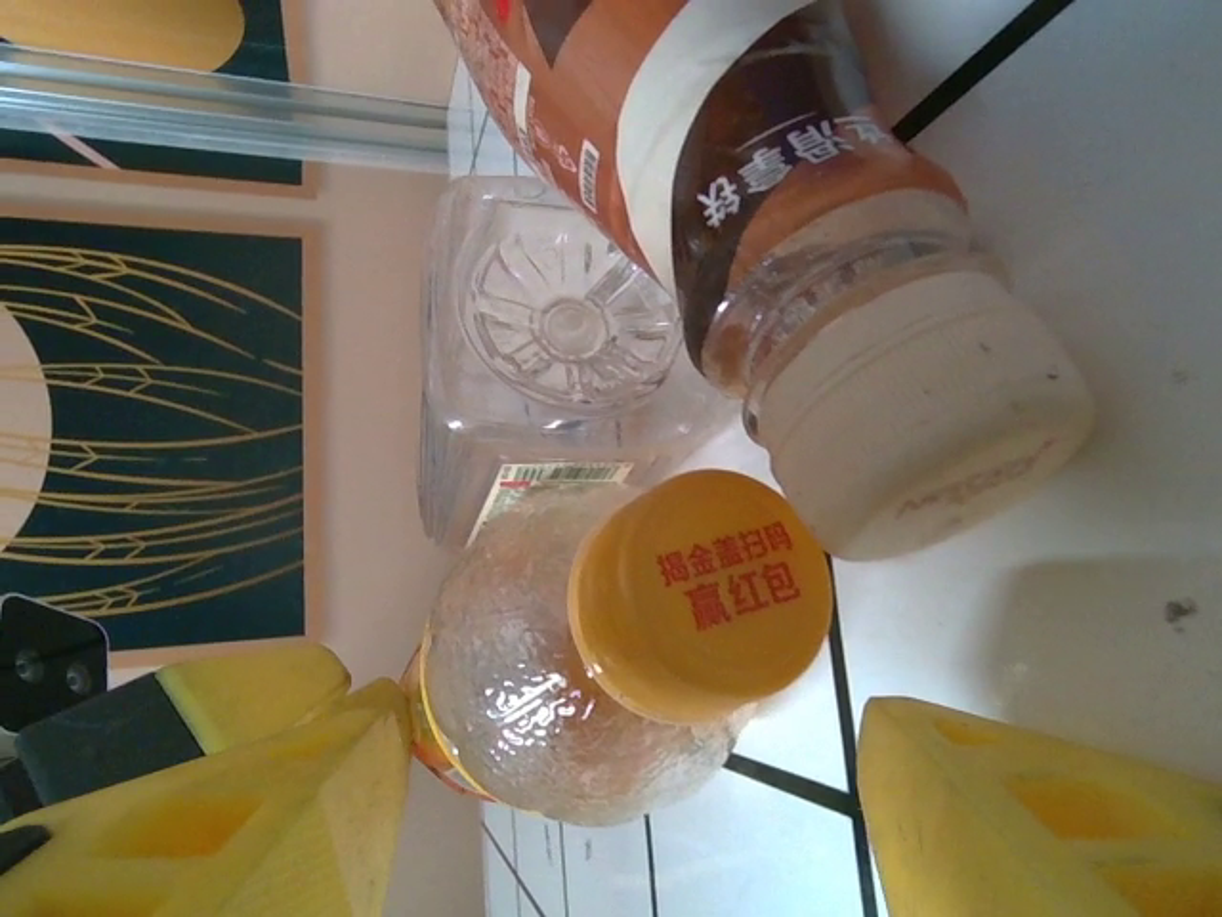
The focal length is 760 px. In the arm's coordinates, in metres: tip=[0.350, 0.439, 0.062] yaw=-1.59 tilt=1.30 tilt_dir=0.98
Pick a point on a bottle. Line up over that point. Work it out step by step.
Bottle: pixel (613, 625)
Where the gripper would land: (660, 741)
Error right in the picture ≈ 0.003 m
Error up in the picture ≈ 0.015 m
Picture right, in the arm's axes = (cos(yaw), sin(yaw)) = (cos(-1.59), sin(-1.59)) = (-0.019, -1.000)
Picture up, in the arm's axes = (-sin(yaw), cos(yaw)) = (1.000, -0.019)
Move = error right × picture right + error up × picture up = 0.003 × (-0.019, -1.000) + 0.015 × (1.000, -0.019) = (0.015, -0.003) m
Goal = tip + move = (0.350, 0.439) + (0.015, -0.003) = (0.365, 0.436) m
Length of the move = √(0.015² + (-0.003)²) = 0.015 m
Lined up before the move (within 0.02 m)? 0.015 < 0.02, so yes
